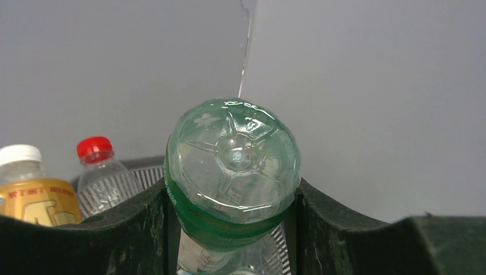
If you read the photo like a line of Hebrew text, does the gold label at (28,191) come after or before the middle?
(A) before
(B) after
B
If you widened the canvas to add room next to the green-tinted bottle at (232,158) on the side away from the gold label at (28,191), which edge would you extend, left or right?
(A) right
(B) left
A
Suppose the green-tinted bottle at (232,158) and the gold label at (28,191) traded spots. Would the green-tinted bottle at (232,158) then be nearer the camera than the gold label at (28,191)?
(A) yes
(B) no
B
